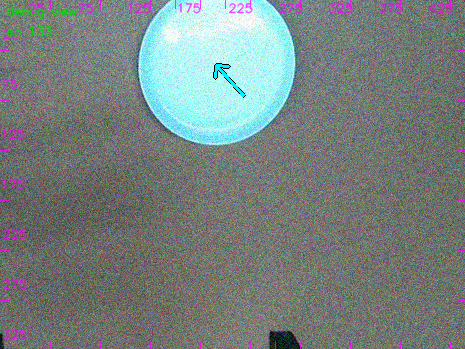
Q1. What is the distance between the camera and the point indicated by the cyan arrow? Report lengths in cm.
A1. 54.3 centimetres

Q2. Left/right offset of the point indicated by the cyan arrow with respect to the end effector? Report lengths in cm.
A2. right: 7.5 centimetres

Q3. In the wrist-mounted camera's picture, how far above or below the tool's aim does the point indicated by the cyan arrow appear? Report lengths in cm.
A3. up: 14.9 centimetres

